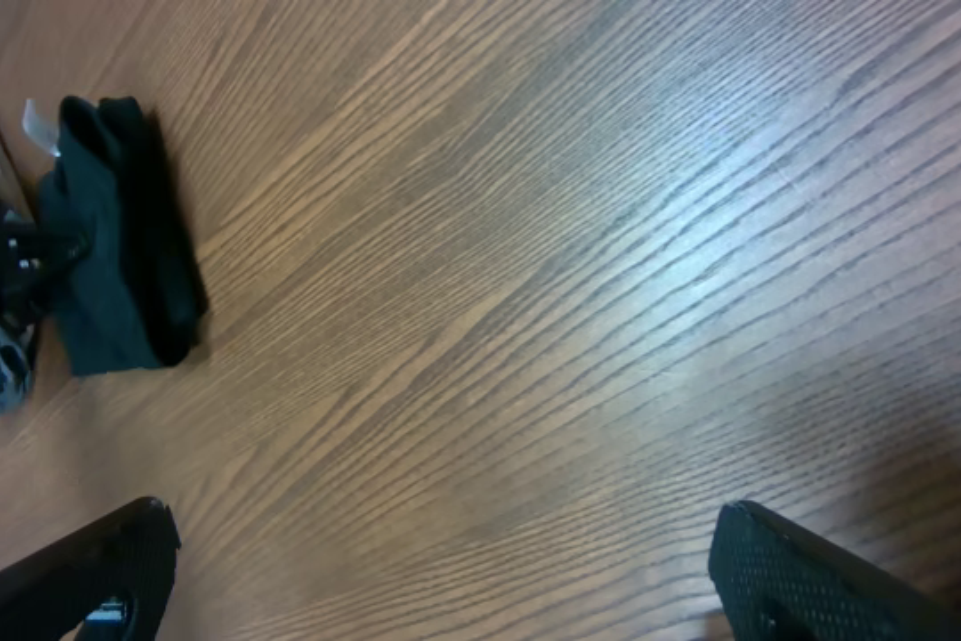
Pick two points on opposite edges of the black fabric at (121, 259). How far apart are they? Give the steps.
Real size ≈ 21.7 cm
Edge pixels: (101, 101), (136, 368)
Size in pixels = sqrt((136 - 101)^2 + (368 - 101)^2) = 269 px
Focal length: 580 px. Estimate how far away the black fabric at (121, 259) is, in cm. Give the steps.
Depth = focal length * real size / size in pixels = 580 * 21.7 / 269 = 46.8 cm
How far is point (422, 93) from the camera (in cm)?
34.0
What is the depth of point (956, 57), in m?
0.21
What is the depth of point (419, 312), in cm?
35.1
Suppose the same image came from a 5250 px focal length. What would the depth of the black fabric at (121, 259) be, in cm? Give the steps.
Depth = focal length * real size / size in pixels = 5250 * 21.7 / 269 = 423.5 cm
